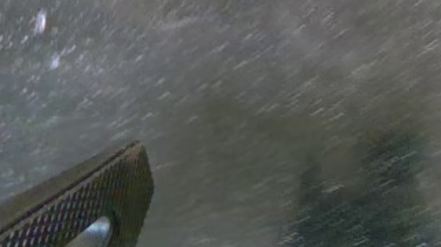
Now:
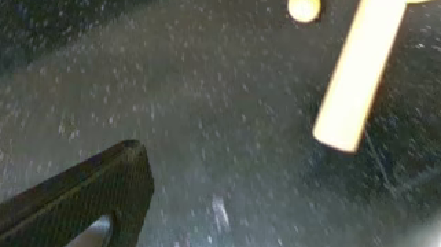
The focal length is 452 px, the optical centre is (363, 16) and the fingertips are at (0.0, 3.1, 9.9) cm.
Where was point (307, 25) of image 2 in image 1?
out of view
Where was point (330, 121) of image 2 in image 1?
out of view
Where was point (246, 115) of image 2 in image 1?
out of view
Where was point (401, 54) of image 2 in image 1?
out of view
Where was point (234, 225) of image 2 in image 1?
[46, 30]
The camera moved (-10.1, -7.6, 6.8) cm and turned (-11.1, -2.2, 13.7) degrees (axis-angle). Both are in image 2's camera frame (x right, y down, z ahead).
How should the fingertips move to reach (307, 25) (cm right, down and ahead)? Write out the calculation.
Match in image 1: out of view, so can't triangulate
Depth ≈ 16.5 cm
Right of the camera = (x − centre x) × depth / focal length = (307 − 363) × 16.5 / 452 = -2.0 cm
Down from the camera = (y − centre y) × depth / focal length = (25 − 16) × 16.5 / 452 = 0.3 cm
From the fingertips = (right, down, depth) − fingertips = (-2.0, 0.3, 16.5) − (0.0, 3.1, 9.9) = (-2.0, -2.8, 6.6) cm
Between the fingers? no
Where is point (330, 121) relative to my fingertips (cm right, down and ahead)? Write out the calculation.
Match in image 1: out of view, so can't triangulate
Depth ≈ 14.4 cm
Right of the camera = (x − centre x) × depth / focal length = (330 − 363) × 14.4 / 452 = -1.1 cm
Down from the camera = (y − centre y) × depth / focal length = (121 − 16) × 14.4 / 452 = 3.3 cm
From the fingertips = (right, down, depth) − fingertips = (-1.1, 3.3, 14.4) − (0.0, 3.1, 9.9) = (-1.1, 0.2, 4.5) cm
Between the fingers? no
